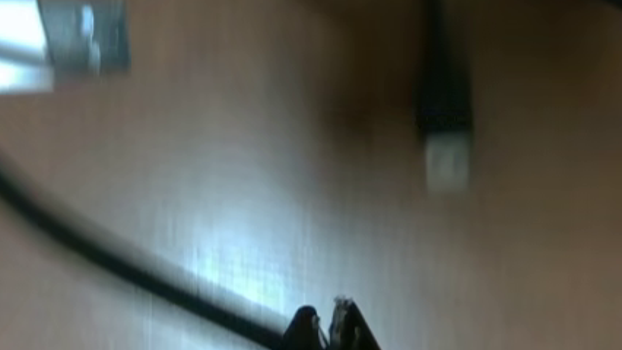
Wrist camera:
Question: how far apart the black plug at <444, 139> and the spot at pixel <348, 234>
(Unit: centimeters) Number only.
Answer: 4.2

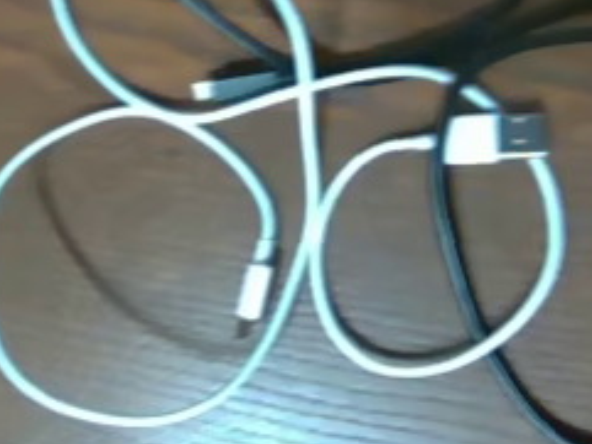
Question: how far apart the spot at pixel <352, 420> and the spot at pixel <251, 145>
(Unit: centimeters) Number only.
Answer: 9.1

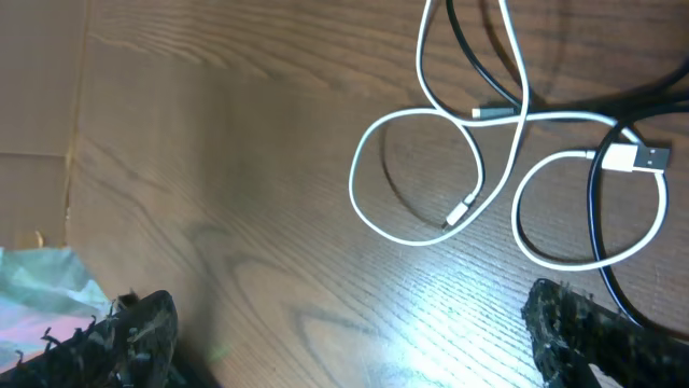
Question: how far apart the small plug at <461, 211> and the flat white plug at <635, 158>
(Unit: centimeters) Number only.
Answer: 9.7

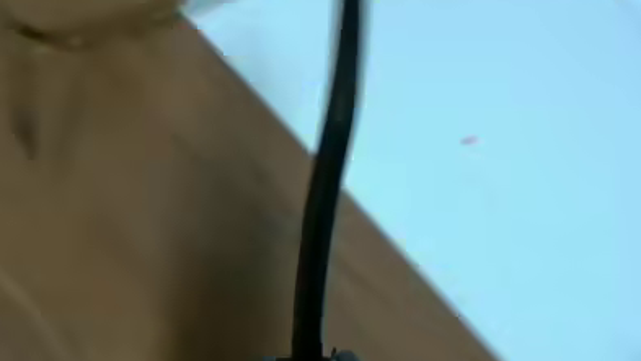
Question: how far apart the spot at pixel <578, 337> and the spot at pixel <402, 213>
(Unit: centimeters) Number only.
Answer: 22.6

